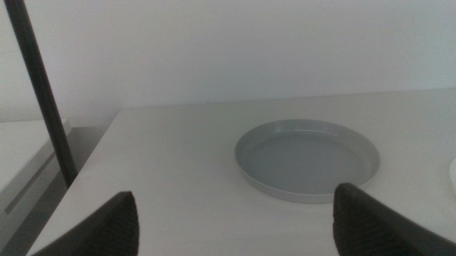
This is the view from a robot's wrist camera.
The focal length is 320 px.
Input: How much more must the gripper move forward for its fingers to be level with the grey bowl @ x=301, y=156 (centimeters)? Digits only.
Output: 30.5
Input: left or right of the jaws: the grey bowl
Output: right
